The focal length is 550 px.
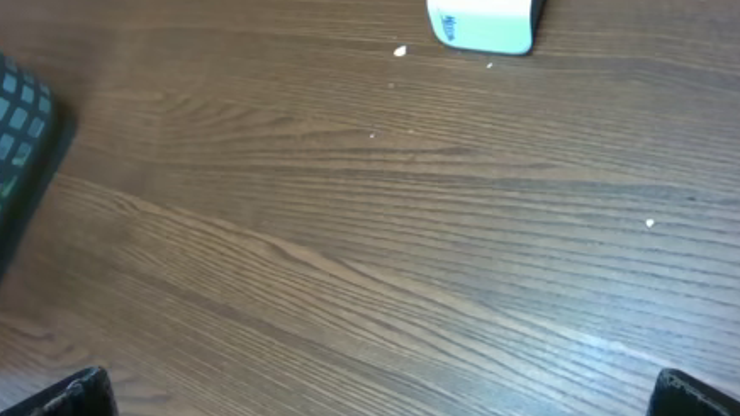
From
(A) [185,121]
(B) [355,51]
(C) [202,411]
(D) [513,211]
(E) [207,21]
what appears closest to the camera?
(D) [513,211]

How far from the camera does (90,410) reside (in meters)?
0.089

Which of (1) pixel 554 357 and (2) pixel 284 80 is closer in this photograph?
(1) pixel 554 357

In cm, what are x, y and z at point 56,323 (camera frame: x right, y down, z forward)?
(-33.1, 12.2, 58.6)

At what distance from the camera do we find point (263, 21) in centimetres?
61.1

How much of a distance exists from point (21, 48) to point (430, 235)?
691 mm

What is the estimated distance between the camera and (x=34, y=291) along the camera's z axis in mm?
615

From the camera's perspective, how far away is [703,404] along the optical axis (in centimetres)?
7.8

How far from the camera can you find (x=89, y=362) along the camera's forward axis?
21.73 inches

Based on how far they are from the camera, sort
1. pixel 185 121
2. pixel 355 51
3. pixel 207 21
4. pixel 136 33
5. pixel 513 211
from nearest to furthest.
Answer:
1. pixel 513 211
2. pixel 355 51
3. pixel 185 121
4. pixel 207 21
5. pixel 136 33

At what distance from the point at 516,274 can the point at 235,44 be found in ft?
1.325

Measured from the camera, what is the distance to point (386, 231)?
0.471 meters

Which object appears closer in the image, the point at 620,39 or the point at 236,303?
the point at 620,39

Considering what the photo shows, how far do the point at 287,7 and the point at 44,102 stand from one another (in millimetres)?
302

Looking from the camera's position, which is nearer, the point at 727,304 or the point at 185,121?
the point at 727,304

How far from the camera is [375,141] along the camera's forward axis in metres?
0.504

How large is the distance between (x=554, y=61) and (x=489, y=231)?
15.7cm

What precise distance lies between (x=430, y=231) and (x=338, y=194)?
0.316 ft

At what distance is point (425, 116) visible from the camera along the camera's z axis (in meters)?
0.492

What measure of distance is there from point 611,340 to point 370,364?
0.180 m

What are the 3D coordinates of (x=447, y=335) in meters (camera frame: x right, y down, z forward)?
(0.059, 0.097, 0.424)

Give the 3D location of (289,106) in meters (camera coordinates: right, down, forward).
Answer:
(-0.081, -0.103, 0.558)

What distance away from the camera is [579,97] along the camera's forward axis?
442mm
